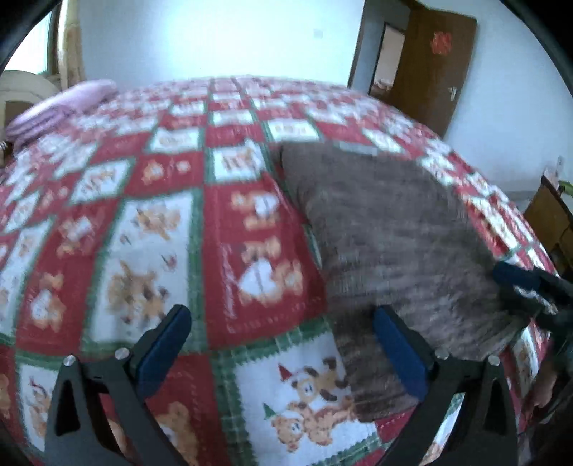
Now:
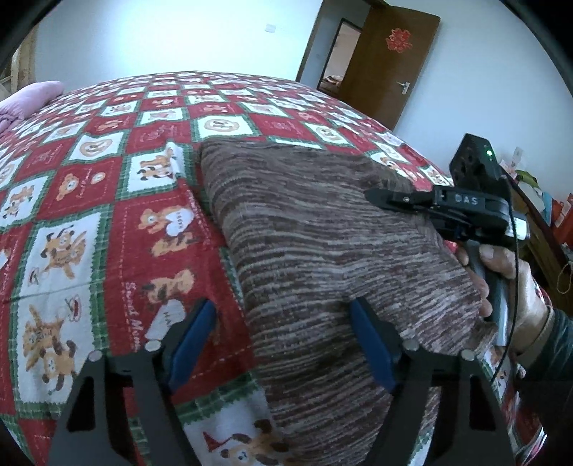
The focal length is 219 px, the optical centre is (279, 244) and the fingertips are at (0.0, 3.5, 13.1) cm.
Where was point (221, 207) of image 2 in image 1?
[302, 194]
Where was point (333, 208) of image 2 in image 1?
[390, 200]
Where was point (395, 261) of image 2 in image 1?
[439, 245]
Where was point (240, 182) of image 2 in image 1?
[317, 176]
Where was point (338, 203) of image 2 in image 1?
[394, 197]
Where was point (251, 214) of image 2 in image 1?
[328, 200]
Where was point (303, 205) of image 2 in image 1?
[367, 196]
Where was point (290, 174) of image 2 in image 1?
[355, 173]
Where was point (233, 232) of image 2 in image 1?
[314, 213]
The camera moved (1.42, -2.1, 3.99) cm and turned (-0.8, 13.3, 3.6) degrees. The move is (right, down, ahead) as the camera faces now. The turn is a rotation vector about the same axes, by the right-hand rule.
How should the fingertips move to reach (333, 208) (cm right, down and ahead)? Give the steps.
In image 1: (390, 200)
Lens distortion: too large to triangulate
Estimated depth ≈ 15.9 cm
Right of the camera = (x − centre x) × depth / focal length = (333 − 279) × 15.9 / 219 = 3.9 cm
Down from the camera = (y − centre y) × depth / focal length = (208 − 244) × 15.9 / 219 = -2.6 cm
From the fingertips = (right, down, depth) − fingertips = (3.9, -2.6, 15.9) − (0.0, 3.5, 13.1) = (3.9, -6.1, 2.8) cm
Between the fingers? no
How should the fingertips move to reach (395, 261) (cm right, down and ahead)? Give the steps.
In image 1: (439, 245)
Lens distortion: too large to triangulate
Estimated depth ≈ 14.2 cm
Right of the camera ≈ 8.4 cm
Down from the camera ≈ 1.2 cm
From the fingertips = (right, down, depth) − fingertips = (8.4, 1.2, 14.2) − (0.0, 3.5, 13.1) = (8.4, -2.3, 1.1) cm
Between the fingers? no
